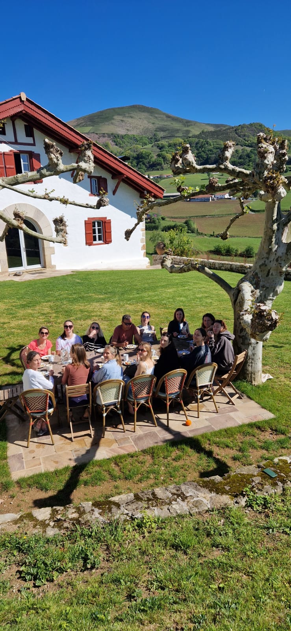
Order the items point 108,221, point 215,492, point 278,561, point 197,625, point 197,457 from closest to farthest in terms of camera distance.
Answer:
1. point 197,625
2. point 278,561
3. point 215,492
4. point 197,457
5. point 108,221

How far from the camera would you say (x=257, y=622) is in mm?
2723

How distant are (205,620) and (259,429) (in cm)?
355

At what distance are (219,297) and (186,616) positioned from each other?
496 inches

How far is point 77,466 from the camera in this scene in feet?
16.4

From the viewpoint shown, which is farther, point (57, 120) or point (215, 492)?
point (57, 120)

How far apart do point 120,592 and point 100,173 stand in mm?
21157

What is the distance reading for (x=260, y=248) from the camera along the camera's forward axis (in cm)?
682

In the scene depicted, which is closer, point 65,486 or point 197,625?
point 197,625

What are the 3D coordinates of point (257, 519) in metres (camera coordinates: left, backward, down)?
(-1.17, -3.88, 2.13)

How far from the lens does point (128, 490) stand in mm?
4598

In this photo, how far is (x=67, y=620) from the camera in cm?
276

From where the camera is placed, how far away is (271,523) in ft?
12.4

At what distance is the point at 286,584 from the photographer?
3.07m

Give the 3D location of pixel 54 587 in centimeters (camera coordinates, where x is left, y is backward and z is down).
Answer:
(76, -309, 228)

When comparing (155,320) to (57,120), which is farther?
(57,120)

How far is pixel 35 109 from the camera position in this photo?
17672 mm

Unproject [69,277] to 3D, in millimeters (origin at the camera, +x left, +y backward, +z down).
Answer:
(3684, -18000, -1851)

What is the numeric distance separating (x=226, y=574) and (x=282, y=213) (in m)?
5.68

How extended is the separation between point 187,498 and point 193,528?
39 cm

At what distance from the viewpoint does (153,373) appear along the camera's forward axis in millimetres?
6258

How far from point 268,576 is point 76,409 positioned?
4063 millimetres

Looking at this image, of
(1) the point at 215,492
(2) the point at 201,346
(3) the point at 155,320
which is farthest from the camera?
(3) the point at 155,320
